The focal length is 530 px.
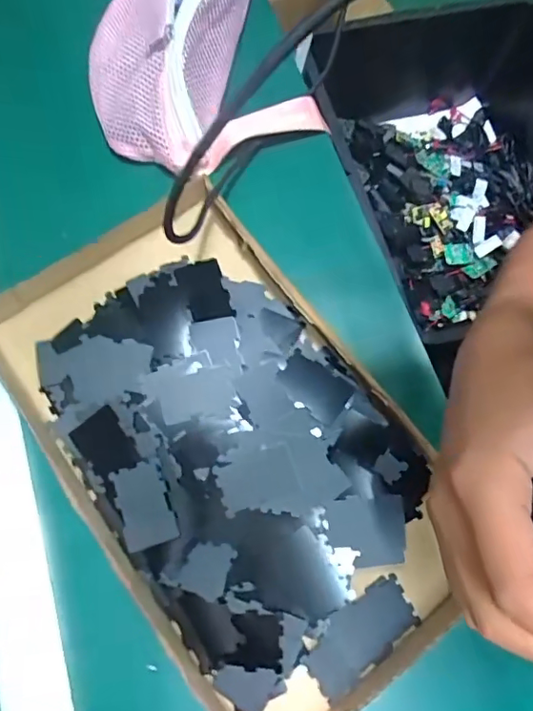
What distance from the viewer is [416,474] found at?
0.358 metres

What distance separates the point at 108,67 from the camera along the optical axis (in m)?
0.425

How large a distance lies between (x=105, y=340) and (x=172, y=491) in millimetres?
116

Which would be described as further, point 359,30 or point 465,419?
point 359,30

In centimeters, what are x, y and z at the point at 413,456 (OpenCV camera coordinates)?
(9.9, 6.8, 36.3)

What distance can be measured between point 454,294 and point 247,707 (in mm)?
726

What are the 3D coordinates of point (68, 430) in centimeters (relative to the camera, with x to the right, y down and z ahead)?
(-13.7, 5.2, 36.7)

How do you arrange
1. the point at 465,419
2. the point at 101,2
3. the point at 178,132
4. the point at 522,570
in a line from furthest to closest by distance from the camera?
1. the point at 101,2
2. the point at 178,132
3. the point at 465,419
4. the point at 522,570

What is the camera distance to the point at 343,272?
1.423ft

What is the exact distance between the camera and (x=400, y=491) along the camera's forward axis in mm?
354

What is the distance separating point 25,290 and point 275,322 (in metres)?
0.183

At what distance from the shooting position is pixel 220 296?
0.402 metres

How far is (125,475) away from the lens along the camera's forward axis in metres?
0.353

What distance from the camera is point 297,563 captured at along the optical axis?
0.344 meters

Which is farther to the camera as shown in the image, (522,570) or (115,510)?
(115,510)

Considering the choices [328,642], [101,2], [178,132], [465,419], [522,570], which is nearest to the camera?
[522,570]

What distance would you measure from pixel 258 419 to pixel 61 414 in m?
0.138

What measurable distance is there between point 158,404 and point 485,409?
0.222 metres

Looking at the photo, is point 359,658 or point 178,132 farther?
point 178,132

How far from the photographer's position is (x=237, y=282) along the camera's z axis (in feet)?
1.343

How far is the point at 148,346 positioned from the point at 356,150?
702 millimetres

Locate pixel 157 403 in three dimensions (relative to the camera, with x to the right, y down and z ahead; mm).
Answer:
(-76, 33, 372)

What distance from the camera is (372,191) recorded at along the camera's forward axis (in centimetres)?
90.8
